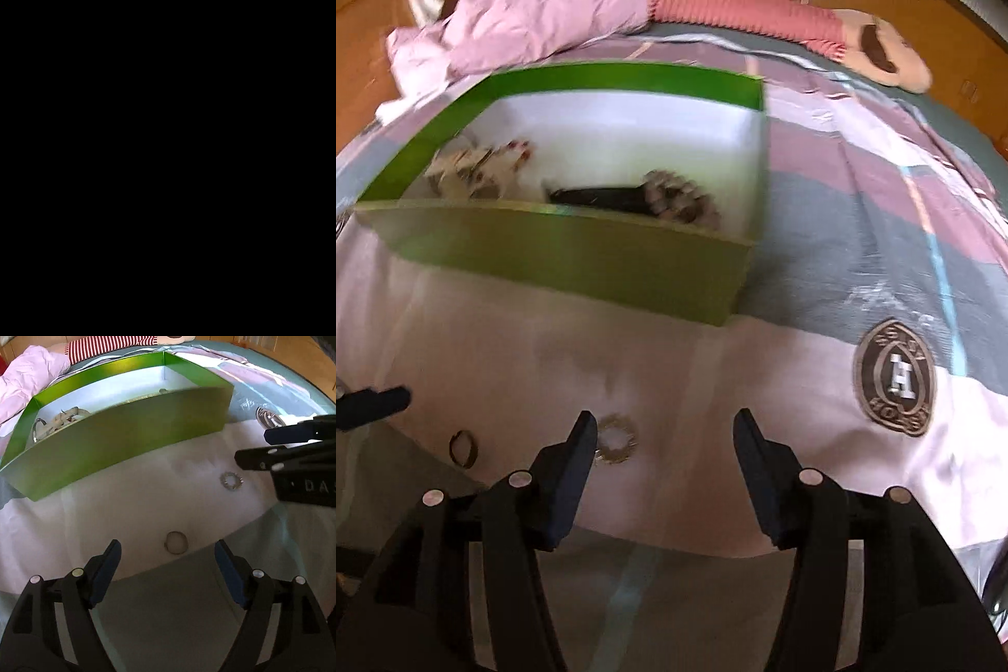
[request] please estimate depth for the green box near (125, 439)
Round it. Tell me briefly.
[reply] It's 15 centimeters away.
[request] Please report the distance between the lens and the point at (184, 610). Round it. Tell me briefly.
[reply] I'd estimate 11 centimeters.
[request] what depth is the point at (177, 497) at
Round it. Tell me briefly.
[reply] 15 centimeters from the camera.
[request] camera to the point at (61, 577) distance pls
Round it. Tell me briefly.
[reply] The point at (61, 577) sits about 12 centimeters away.
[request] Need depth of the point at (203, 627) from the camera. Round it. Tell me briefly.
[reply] That's 10 centimeters.
